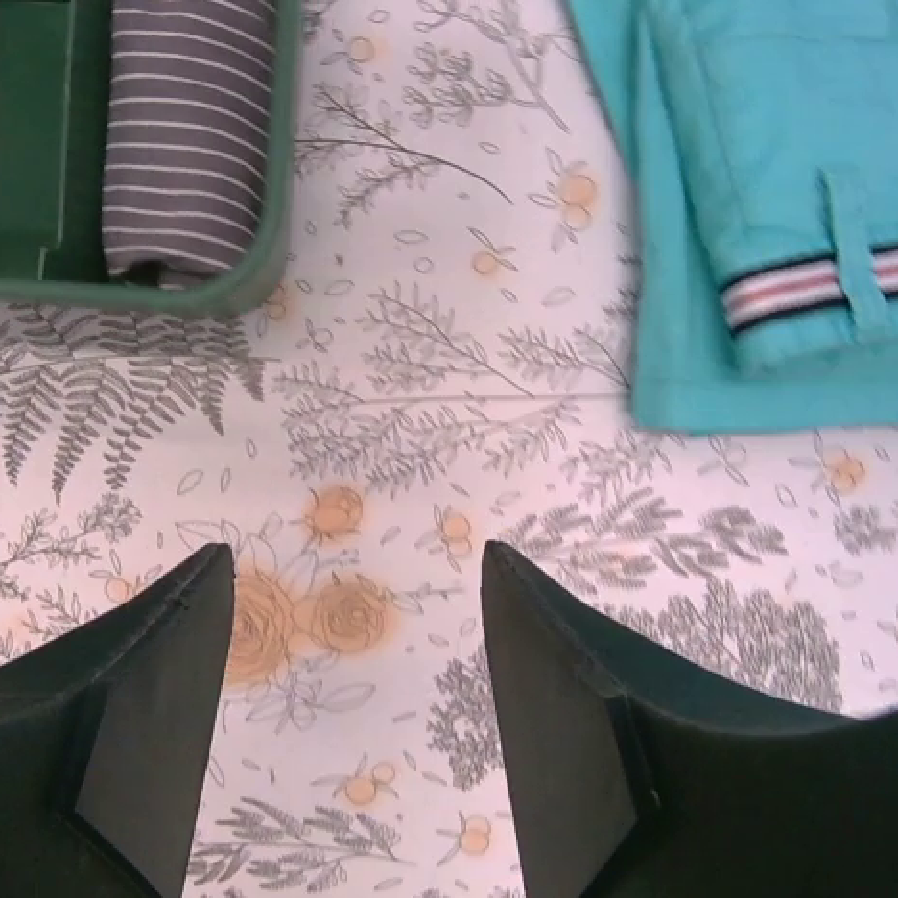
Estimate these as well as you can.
Q1. What is the depth gap between the gripper fingertips and the cloth at (808, 227), along the approach direction only? Answer in cm.
A1. 12.5 centimeters.

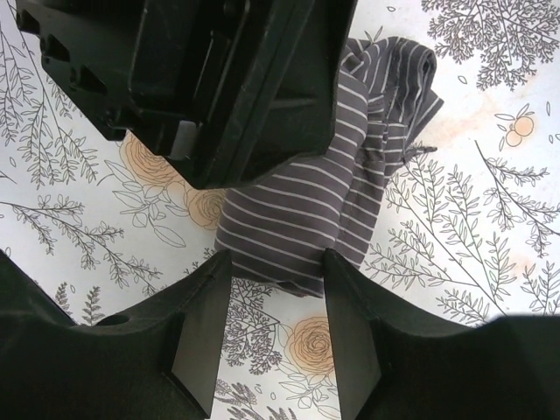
Q2. What is the depth gap between the gripper fingertips and the cloth at (319, 203), along the approach direction only? Answer in cm.
A2. 2.0 centimeters.

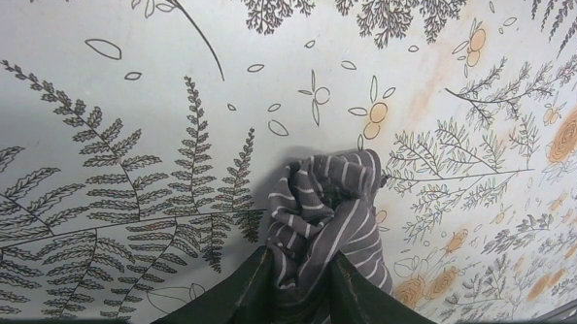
Q3. What is the depth gap between the gripper fingertips and the cloth at (322, 210), along the approach direction only? Answer in cm.
A3. 0.8 centimeters.

